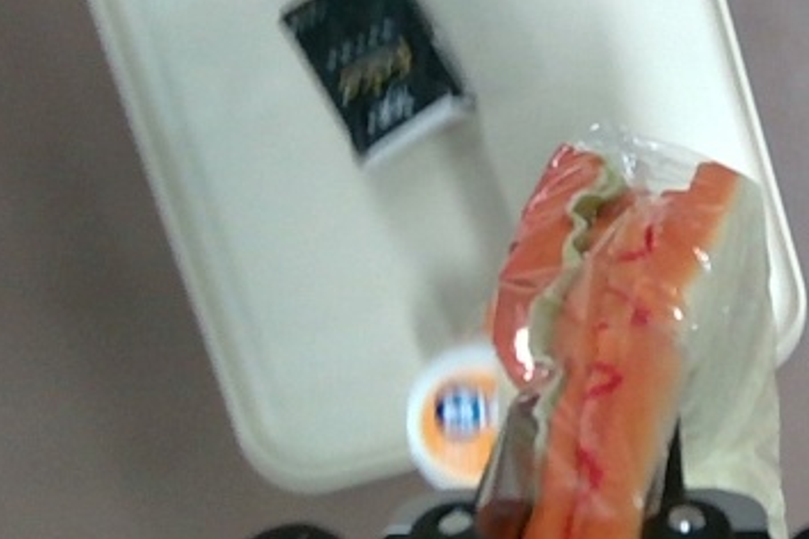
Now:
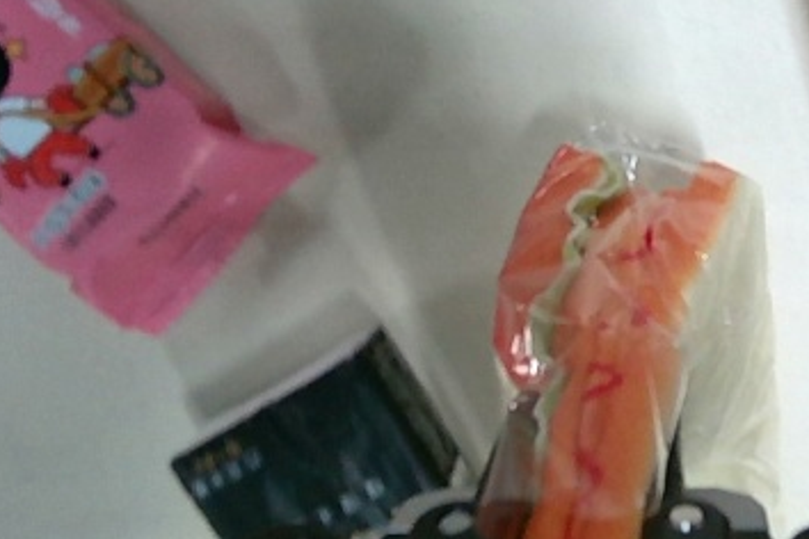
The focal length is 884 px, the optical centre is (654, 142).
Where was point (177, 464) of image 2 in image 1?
[281, 19]
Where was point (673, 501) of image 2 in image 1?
on the gripper
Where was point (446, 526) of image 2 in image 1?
on the gripper
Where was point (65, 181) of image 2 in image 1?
out of view
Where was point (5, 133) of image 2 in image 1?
out of view
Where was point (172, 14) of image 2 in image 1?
out of view
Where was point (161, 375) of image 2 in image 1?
out of view
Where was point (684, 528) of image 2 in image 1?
on the gripper
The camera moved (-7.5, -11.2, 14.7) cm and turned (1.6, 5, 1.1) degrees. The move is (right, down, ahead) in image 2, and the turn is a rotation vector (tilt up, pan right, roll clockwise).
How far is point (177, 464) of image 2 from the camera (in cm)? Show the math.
In image 1: (281, 19)
Lens distortion: small
With the camera's turn undone = (281, 19) rotated by (-1.6, -5, -1.1) degrees = (186, 48)
Disparity in y = 48 - 464 = -416 px
Pixels from centre = 48 - 142 = -94 px
Depth = (focal length · move down - pixels from centre · move ahead) / disparity = (884 · (-11.2) - (-94) · 14.7) / (-416) = (-9900.8 - (-1381.8)) / (-416) = -8519 / (-416) = 20.5 cm
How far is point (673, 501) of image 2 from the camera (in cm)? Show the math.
In image 1: it moves with the camera, so can't triangulate
Depth by eye ≈ 11.5 cm
